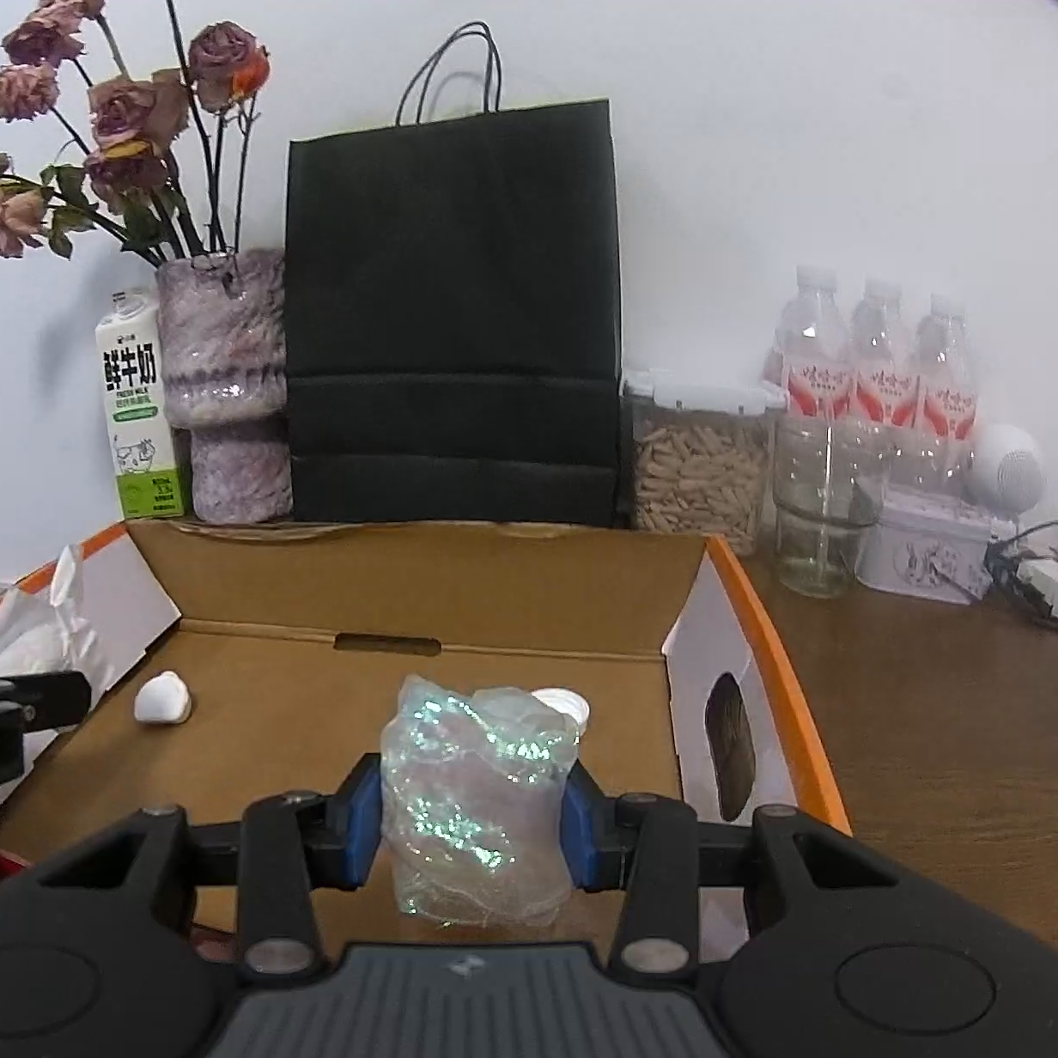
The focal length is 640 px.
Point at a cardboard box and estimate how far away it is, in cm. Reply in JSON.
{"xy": [299, 635], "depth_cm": 35.0}
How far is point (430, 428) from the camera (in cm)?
45.5
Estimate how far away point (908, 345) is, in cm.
40.1
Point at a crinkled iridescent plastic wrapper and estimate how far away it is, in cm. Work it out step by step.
Position in the image: (476, 770)
Opposite edges: (470, 924), (482, 690)
Span in the image = √((482 − 470)² + (924 − 690)²) = 234 px
Real span ≈ 5.1 cm
Distance = focal length × real span ÷ span in the image = 640 × 5.1 ÷ 234 = 13.9 cm
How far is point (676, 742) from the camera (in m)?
0.259
